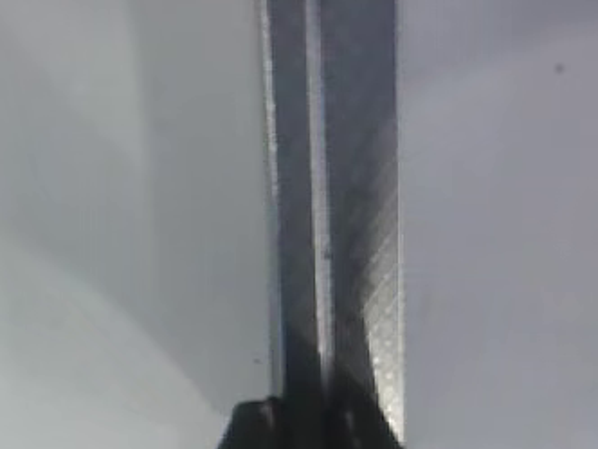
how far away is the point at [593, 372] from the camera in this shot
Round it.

0.12m

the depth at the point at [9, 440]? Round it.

0.12m

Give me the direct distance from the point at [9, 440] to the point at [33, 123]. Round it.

0.05m

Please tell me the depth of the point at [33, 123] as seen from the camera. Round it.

0.11m

